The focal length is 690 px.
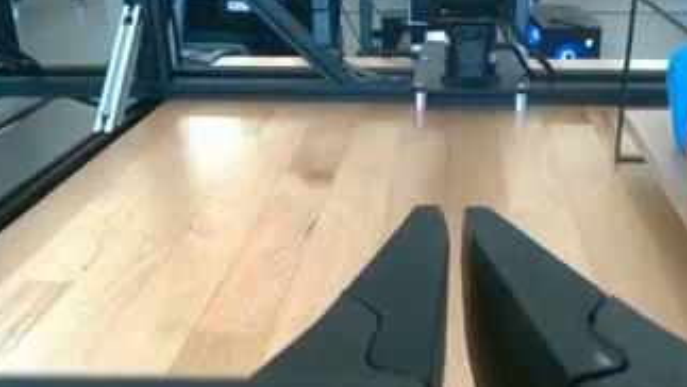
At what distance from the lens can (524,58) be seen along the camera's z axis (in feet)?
2.329

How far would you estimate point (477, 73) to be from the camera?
693mm

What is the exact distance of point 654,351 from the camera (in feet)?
0.203

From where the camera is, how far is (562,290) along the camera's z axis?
75 millimetres

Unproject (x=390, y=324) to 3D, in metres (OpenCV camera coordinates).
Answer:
(0.005, 0.013, 0.068)

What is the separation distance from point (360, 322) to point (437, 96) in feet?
2.117

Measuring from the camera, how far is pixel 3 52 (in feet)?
2.526

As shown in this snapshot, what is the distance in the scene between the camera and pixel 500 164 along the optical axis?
572mm

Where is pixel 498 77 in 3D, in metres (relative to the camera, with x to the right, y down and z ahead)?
(0.162, -0.121, 0.702)

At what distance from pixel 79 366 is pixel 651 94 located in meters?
0.555

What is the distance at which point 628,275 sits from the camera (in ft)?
1.359

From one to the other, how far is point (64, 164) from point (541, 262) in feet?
1.929

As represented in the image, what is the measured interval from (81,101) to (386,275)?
772 millimetres

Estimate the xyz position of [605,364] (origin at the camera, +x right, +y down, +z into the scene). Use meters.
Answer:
(0.023, 0.015, 0.060)

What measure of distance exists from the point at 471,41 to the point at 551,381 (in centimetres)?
64.1

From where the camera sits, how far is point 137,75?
2.410 ft

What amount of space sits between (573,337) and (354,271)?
15.08 inches

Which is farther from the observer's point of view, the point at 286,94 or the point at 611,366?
the point at 286,94

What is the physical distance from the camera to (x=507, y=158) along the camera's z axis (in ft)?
1.926
